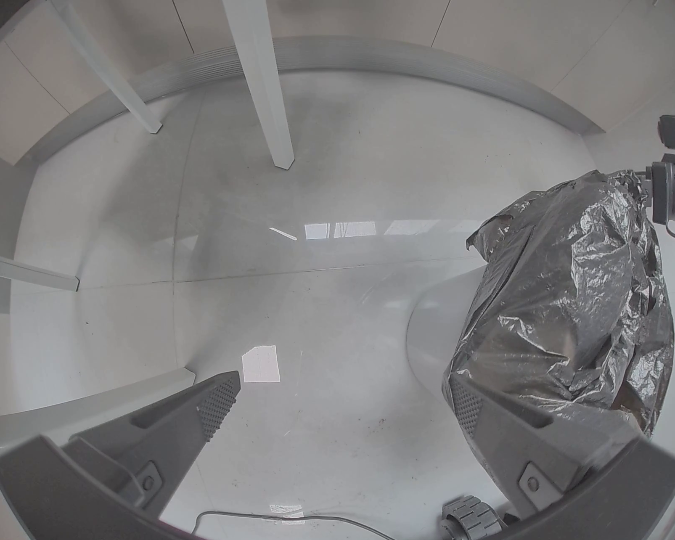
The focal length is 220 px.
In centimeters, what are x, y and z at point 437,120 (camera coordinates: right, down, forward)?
(21.2, -31.5, 38.0)

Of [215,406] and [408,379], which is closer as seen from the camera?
[215,406]

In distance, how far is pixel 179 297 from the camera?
285mm

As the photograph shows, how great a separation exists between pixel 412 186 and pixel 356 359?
0.948 ft

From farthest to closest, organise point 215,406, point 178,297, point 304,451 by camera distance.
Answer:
point 178,297
point 304,451
point 215,406

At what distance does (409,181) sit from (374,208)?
8.7 cm

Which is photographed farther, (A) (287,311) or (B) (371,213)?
(B) (371,213)

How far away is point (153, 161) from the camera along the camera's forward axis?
320 mm

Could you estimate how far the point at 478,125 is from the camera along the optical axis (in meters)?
0.39

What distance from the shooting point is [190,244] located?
0.983 feet

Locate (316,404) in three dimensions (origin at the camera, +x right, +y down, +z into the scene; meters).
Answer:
(-0.029, 0.188, 0.275)

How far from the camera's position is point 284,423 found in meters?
0.27

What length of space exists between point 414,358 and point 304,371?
0.520ft

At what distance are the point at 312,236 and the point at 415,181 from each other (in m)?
0.20

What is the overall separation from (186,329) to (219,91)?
1.629 ft

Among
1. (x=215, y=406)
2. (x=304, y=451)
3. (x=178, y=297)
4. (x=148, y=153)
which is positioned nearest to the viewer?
(x=215, y=406)

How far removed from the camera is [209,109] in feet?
1.14

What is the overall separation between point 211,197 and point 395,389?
1.350 ft

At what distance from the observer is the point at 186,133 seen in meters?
0.34

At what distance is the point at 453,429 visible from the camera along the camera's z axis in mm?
278

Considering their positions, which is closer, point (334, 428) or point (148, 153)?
point (334, 428)

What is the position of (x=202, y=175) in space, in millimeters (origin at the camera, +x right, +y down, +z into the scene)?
(-234, -163, 321)

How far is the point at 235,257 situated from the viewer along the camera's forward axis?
0.30 meters
